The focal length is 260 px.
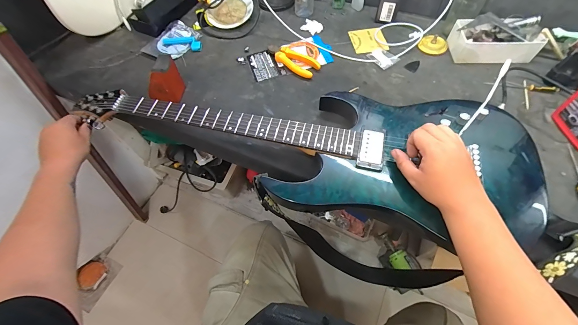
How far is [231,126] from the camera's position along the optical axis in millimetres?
523

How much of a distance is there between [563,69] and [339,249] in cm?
90.8

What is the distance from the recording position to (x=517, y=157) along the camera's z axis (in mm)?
459

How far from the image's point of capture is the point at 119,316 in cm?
113.6

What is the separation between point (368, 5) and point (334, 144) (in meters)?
0.54

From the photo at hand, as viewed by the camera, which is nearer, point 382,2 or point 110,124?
point 382,2

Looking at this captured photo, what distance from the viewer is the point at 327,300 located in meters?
1.09

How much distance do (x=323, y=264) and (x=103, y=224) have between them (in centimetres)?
91.0

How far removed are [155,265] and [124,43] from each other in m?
0.96

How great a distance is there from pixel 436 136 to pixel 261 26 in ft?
2.03

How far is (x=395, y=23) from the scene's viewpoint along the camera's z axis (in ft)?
2.44

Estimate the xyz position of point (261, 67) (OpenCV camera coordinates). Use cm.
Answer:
(-7.1, -24.7, 68.6)

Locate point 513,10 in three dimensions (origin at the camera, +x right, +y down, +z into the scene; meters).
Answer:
(0.551, -0.373, 0.649)

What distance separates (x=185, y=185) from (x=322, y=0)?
1.01 m

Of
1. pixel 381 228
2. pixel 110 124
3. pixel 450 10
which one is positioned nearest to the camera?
pixel 450 10

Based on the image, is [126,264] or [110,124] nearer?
[110,124]

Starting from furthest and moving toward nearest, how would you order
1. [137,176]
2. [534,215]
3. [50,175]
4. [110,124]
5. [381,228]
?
1. [137,176]
2. [381,228]
3. [110,124]
4. [50,175]
5. [534,215]

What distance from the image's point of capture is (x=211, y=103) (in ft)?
2.06

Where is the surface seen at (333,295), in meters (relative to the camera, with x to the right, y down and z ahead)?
(0.182, 0.549, 1.088)

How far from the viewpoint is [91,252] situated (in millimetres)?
1134

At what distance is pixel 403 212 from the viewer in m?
0.43

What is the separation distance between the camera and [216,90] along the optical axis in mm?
653
